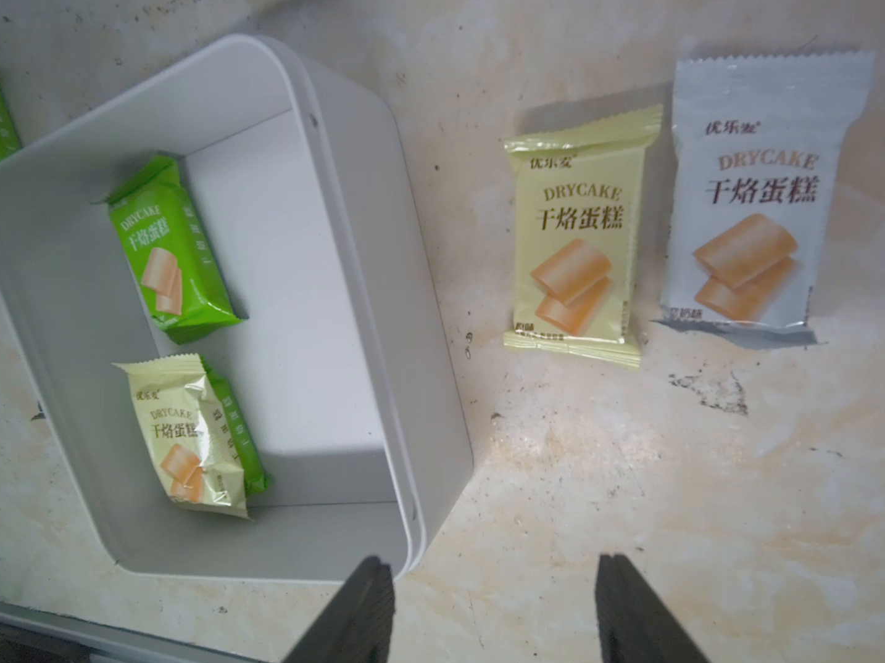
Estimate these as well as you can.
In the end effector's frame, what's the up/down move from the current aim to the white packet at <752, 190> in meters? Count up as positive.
+0.063
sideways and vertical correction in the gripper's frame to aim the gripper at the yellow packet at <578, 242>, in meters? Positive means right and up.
(+0.028, +0.044)
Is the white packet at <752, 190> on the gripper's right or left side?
right
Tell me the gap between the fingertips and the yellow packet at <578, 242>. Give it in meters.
0.099
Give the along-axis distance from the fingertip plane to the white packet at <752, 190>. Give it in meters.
0.073
